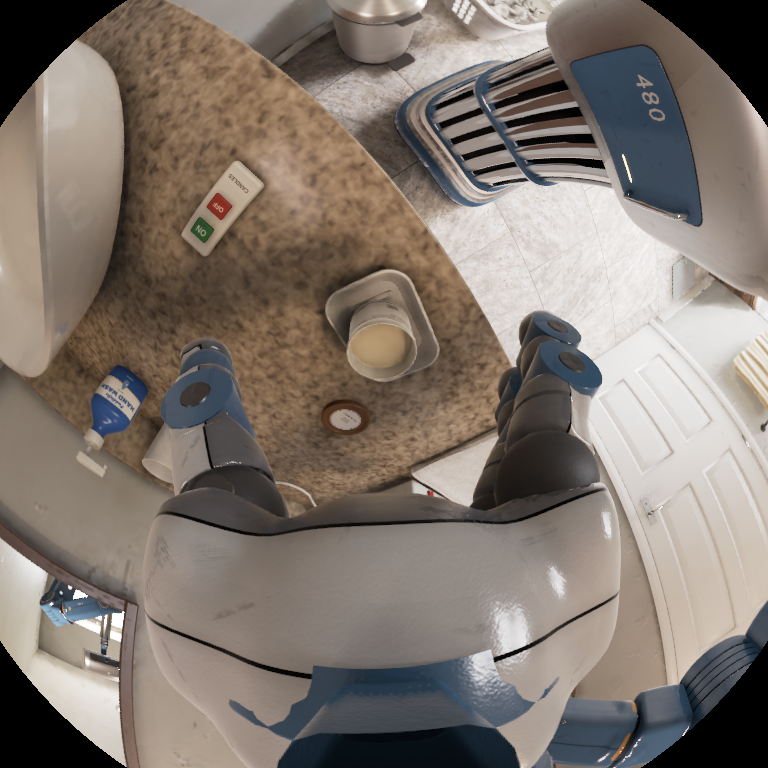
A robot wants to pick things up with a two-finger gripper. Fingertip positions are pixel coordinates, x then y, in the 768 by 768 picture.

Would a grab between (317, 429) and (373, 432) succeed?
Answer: No

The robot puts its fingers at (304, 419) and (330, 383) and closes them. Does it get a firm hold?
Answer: No

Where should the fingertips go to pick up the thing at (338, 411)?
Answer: [[314, 413], [377, 418]]

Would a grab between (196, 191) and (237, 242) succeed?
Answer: Yes

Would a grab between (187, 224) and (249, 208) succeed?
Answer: No

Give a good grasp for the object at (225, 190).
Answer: [[201, 191], [242, 229]]

